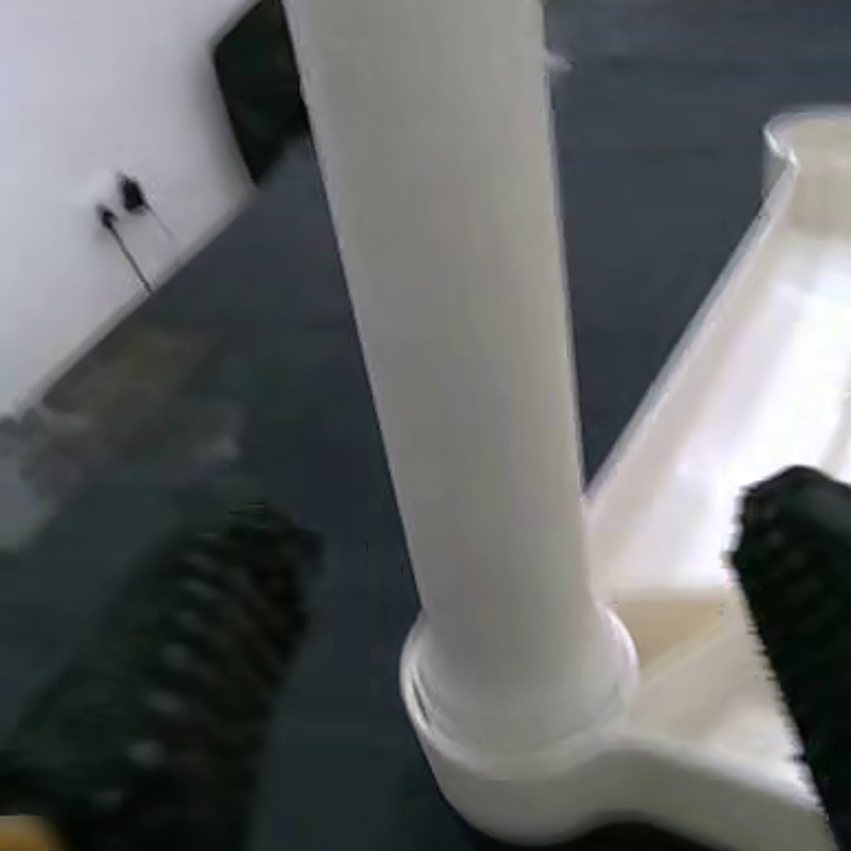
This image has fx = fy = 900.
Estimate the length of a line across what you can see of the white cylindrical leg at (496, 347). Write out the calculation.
Real size ~ 3.6 cm
Endpoints: (366, 365), (567, 338)
Apparent size = sqrt((567 - 366)**2 + (365 - 338)**2) = 203 px
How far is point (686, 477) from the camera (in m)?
0.277
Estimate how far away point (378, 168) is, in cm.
13.5
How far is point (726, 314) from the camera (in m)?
0.320
